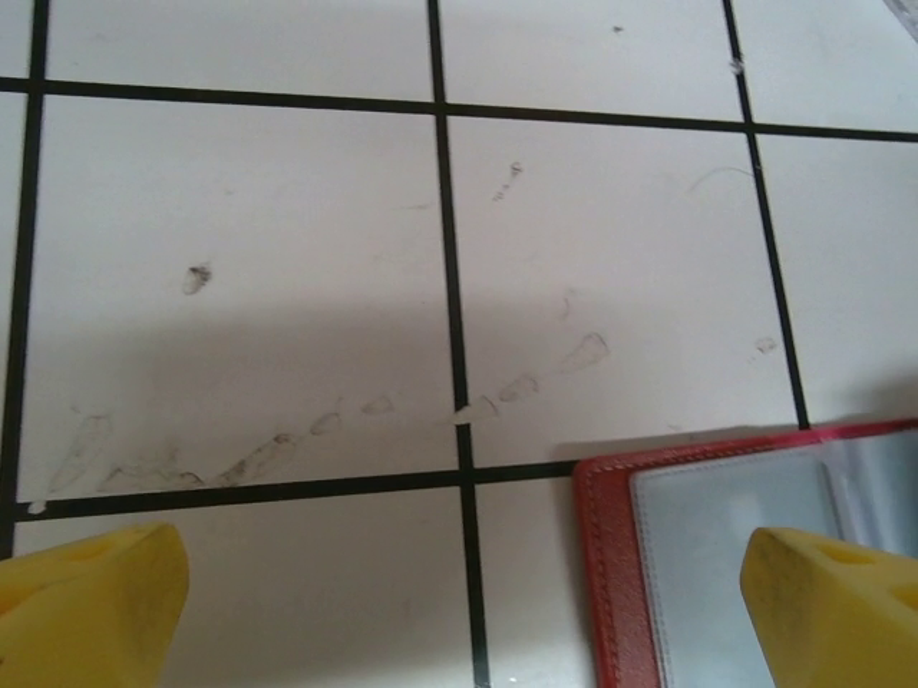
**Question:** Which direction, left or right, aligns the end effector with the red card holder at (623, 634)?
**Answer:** I'm going with right.

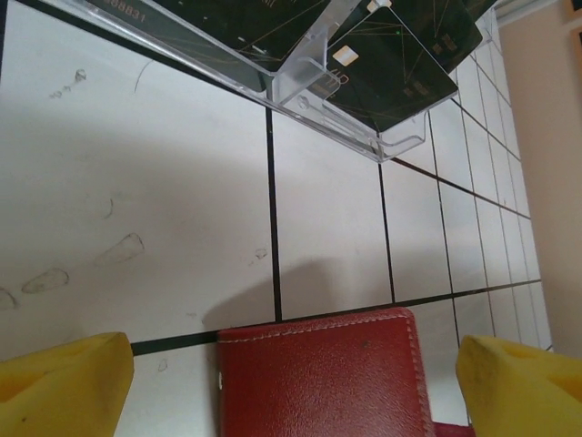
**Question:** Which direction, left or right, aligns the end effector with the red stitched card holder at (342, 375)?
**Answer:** I'm going with right.

